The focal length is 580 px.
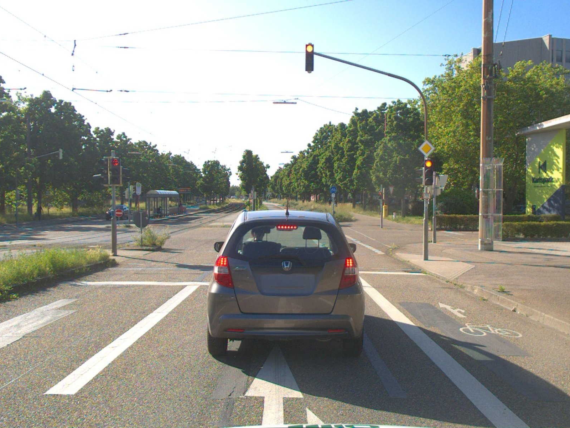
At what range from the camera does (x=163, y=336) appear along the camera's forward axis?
282 inches

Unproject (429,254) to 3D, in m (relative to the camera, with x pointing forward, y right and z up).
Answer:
(20.58, 5.20, -1.40)

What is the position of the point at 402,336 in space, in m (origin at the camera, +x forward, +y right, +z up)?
(7.23, 1.49, -1.47)

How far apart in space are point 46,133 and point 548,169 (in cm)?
5241

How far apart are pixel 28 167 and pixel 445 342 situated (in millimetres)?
56155

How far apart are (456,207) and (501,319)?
42.0 m

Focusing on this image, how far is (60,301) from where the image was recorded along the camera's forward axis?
9.71 m

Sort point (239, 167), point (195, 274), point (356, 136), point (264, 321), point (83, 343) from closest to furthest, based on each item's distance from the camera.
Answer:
1. point (264, 321)
2. point (83, 343)
3. point (195, 274)
4. point (239, 167)
5. point (356, 136)

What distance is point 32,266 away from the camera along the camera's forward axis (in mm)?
11688

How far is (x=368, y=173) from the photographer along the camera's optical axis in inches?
2589

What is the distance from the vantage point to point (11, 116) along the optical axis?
190 feet

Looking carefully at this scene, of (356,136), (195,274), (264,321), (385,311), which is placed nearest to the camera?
(264,321)

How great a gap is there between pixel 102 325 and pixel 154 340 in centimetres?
124

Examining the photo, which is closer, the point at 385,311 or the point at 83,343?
the point at 83,343

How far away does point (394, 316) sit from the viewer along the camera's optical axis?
28.6 feet

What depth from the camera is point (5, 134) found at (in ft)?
186

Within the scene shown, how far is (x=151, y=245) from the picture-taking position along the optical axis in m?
22.7

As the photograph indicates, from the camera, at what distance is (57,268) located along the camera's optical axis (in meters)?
12.6

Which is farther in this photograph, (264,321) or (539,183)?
(539,183)

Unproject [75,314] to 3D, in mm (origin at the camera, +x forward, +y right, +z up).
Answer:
(8750, -3142, -1429)

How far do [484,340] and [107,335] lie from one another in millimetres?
4626

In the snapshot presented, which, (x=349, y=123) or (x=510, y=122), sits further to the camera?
(x=349, y=123)

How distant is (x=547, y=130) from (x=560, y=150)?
8.04 ft
